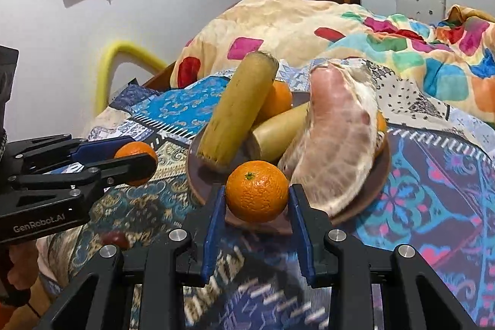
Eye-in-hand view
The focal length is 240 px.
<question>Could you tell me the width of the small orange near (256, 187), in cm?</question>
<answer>3.0 cm</answer>
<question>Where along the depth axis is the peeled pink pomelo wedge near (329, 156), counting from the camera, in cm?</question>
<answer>15.1 cm</answer>
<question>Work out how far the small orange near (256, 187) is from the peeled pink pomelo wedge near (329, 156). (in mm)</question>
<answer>67 mm</answer>
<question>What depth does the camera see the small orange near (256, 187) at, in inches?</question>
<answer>4.2 in</answer>
